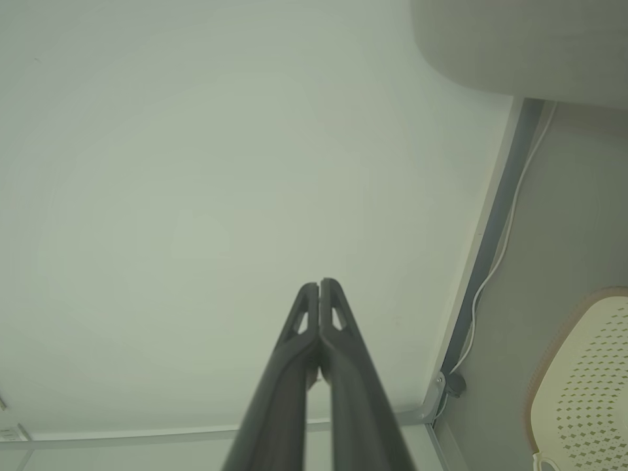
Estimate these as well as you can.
Input: Judge whether the surface at column 214, row 69 lies more than 800 millimeters away from the camera. Yes or no?
Output: No
Input: Distance from camera: which is greater, the surface at column 37, row 57 or the surface at column 50, row 445?
Output: The surface at column 50, row 445
Input: So how much further back is the surface at column 146, row 311 than the surface at column 33, row 66, then? Measure in mm.
Output: Roughly 207 millimeters
Input: Can you tell how far the surface at column 419, row 270 is from the camera? Measure in mm.
Output: Roughly 780 millimeters
Input: How far away from the viewer does the surface at column 17, row 136 sit? Measure in mm.
Output: Roughly 570 millimeters
Input: What distance is there between the surface at column 146, row 311 and the surface at column 419, row 270? Measure in mm.
Output: Roughly 655 millimeters
Input: Can you estimate how far the surface at column 33, row 66 is from the surface at column 214, row 69? Measure in mm.
Output: Roughly 291 millimeters
Input: How much is the distance from the surface at column 17, row 136 to the surface at column 50, row 445? Measure in mm.
Output: Roughly 883 millimeters
